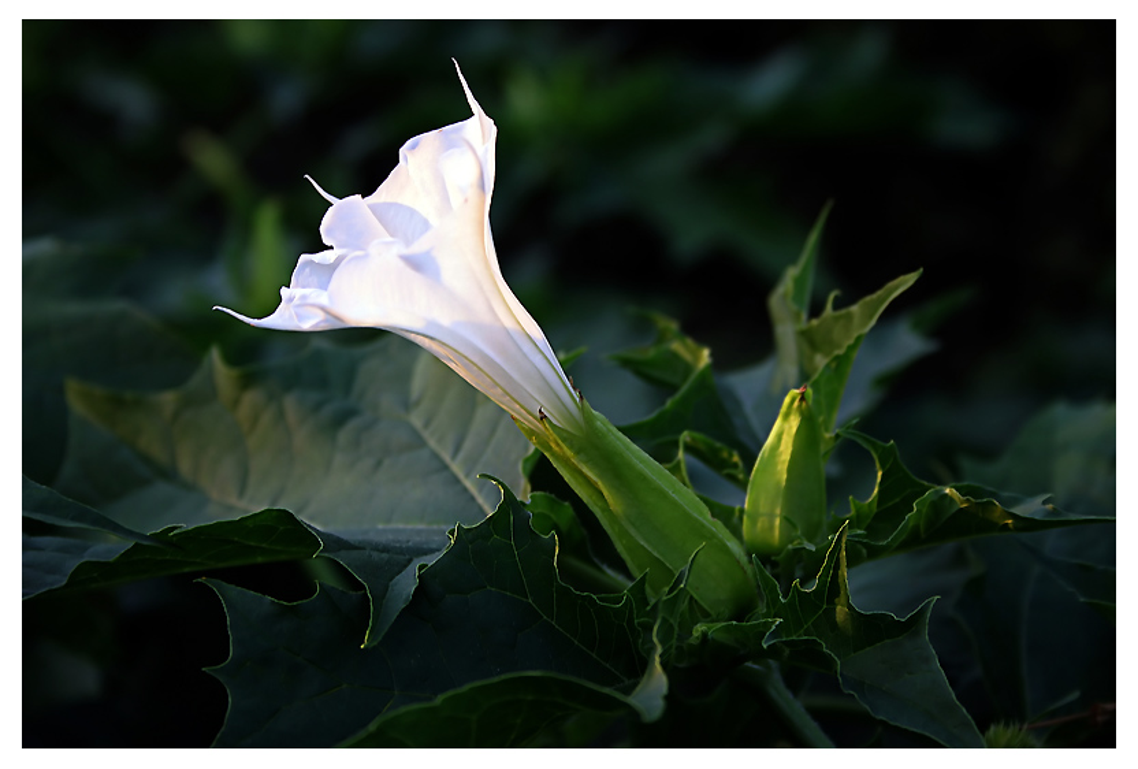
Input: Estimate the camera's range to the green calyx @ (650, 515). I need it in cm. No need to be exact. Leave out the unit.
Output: 21
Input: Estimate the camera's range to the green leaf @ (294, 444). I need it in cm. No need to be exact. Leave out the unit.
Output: 26
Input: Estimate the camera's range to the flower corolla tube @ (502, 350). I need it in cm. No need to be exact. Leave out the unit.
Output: 20
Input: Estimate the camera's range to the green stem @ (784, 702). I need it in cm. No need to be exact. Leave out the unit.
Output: 22
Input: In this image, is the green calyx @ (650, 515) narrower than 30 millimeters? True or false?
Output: True.
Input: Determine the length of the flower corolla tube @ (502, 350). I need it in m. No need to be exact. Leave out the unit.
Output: 0.08
